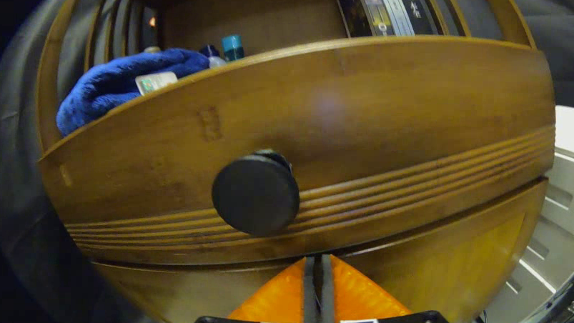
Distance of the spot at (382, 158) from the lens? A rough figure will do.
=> Approximately 13 cm.
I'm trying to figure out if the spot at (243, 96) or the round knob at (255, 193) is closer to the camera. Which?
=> I'd say the round knob at (255, 193).
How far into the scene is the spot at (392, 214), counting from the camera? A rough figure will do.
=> Roughly 14 cm from the viewpoint.
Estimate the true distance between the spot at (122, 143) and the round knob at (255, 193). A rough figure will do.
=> About 12 cm, straight-line.
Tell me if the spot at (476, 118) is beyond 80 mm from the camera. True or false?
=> True.
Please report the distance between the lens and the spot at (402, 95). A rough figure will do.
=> 12 cm.
